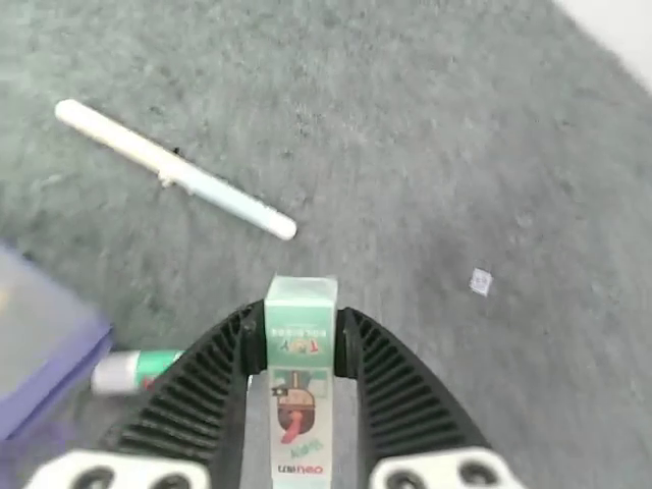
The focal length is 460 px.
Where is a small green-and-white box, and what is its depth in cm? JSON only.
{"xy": [297, 352], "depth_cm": 12.8}
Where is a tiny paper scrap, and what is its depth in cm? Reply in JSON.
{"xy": [480, 281], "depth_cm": 29.4}
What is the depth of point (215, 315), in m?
0.265
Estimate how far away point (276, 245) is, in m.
0.272
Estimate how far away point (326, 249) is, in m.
0.278
